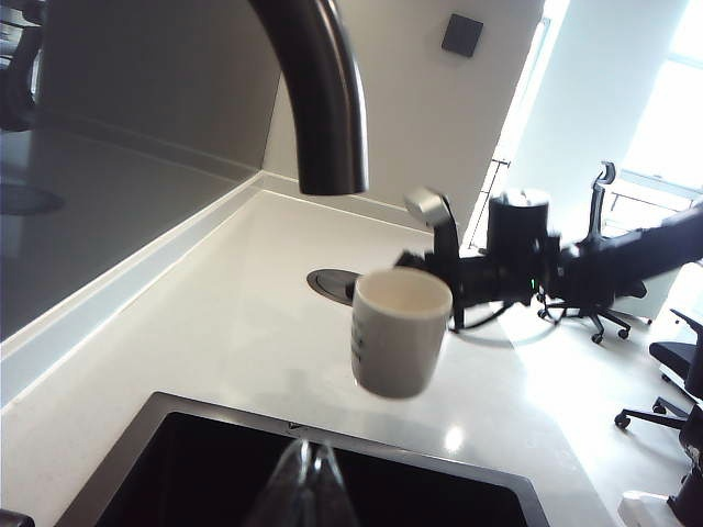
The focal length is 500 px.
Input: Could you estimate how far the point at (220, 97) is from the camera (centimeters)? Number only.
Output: 87.0
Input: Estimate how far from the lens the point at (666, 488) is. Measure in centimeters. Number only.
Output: 184.9
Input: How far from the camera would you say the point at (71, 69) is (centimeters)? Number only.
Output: 43.7
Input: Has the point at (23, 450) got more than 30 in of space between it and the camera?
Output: Nope.
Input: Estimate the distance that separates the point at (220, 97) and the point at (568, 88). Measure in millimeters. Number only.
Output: 3762
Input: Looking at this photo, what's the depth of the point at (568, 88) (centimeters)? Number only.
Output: 394.1
